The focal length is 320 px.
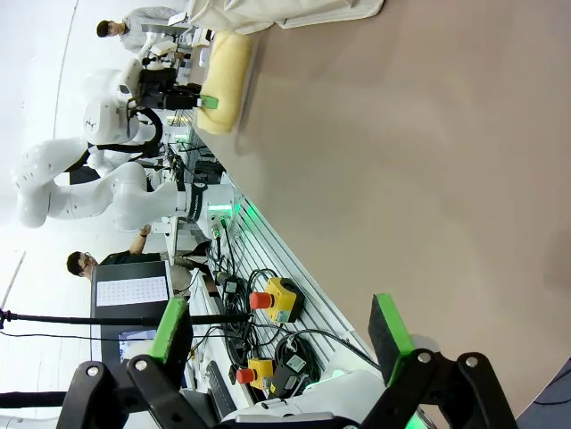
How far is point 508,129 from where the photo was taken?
0.613 ft

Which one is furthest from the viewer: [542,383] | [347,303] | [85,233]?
[85,233]

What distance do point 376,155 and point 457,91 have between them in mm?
106

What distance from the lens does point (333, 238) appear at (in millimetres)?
365

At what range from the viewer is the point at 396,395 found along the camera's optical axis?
8.5cm

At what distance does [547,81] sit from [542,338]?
0.564 feet

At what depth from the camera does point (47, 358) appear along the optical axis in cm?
257.3

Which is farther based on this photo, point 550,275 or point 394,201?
point 394,201

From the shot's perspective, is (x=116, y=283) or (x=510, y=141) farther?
(x=116, y=283)

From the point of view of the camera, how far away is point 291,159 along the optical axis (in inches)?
18.09

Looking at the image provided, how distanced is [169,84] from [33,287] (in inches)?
154.01

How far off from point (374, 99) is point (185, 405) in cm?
31.8

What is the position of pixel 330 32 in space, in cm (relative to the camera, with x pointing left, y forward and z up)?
(-5.9, 38.7, 25.6)

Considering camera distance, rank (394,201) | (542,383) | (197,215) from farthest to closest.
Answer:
(197,215), (394,201), (542,383)

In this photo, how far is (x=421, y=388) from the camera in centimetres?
8.6

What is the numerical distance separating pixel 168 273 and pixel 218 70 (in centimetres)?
99.1

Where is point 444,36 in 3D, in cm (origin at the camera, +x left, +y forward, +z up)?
(-14.0, 23.0, 16.3)

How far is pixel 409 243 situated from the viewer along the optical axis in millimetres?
268

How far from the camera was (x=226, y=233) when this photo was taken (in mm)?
1061

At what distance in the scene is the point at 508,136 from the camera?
187mm

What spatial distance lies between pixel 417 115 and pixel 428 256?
0.406 feet

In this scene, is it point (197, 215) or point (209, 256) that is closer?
point (197, 215)

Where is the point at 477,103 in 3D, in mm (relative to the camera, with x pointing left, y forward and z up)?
(-147, 209, 91)
